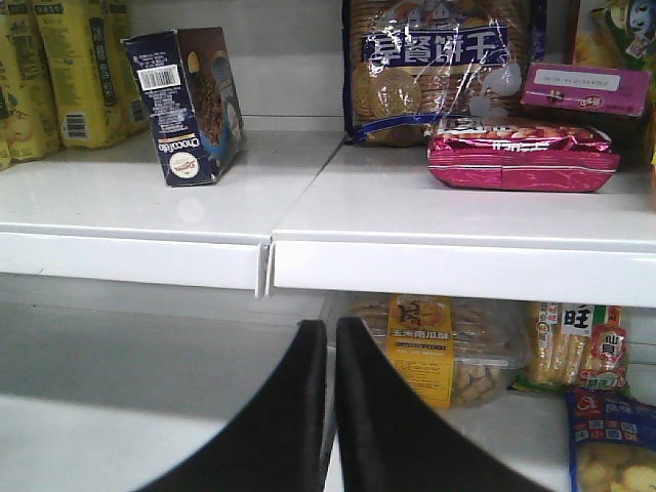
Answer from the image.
[request] Grasp planning: width of the magenta pack located at (609, 91)? Report lengths in mm. No need to be exact.
[reply] 33mm
[request] Say the depth of the tall snack bag located at (28, 117). Report lengths in mm. No need to be exact.
[reply] 516mm
[request] Depth reading at the cookie box located at (180, 67)? Report lengths in mm. No need to be exact.
[reply] 390mm
